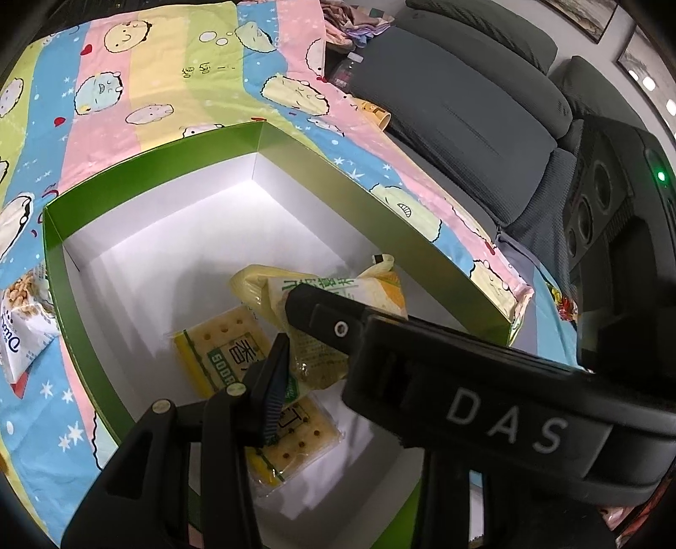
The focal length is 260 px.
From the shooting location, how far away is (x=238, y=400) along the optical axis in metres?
0.07

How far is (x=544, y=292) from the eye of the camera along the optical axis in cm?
47.5

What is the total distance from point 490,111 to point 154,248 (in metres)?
0.74

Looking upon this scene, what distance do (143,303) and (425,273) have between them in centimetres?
20.0

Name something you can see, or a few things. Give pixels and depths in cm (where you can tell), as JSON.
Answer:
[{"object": "green box", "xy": [262, 139], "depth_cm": 20.2}, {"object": "crackers", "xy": [223, 346], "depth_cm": 13.1}, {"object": "patterned bedsheet", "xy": [140, 85]}]

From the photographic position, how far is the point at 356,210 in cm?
18.7

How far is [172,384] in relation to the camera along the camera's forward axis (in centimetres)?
11.9

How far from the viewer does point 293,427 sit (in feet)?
0.39

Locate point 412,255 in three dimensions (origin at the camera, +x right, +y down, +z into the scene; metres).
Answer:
(0.052, -0.015, 0.179)

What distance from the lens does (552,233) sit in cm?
50.9

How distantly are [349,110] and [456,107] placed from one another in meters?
0.27

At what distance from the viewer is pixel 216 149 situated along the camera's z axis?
17.7 centimetres

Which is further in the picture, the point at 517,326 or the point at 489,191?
the point at 489,191

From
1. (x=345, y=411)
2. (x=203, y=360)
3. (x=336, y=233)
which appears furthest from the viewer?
(x=336, y=233)

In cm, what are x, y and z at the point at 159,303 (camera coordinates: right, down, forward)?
(-12.0, 1.8, 14.3)

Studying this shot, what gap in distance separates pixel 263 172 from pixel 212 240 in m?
0.09

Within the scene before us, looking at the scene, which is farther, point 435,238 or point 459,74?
point 459,74

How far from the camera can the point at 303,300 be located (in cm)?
9.3
